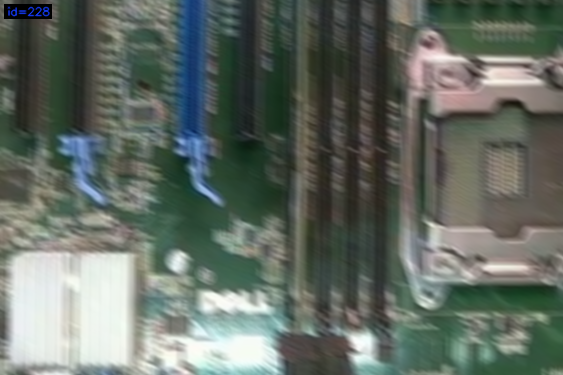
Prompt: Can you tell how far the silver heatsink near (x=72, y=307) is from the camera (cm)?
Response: 22.5

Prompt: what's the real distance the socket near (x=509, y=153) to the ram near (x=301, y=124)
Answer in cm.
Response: 7.9

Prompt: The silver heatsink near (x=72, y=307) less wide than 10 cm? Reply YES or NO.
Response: YES

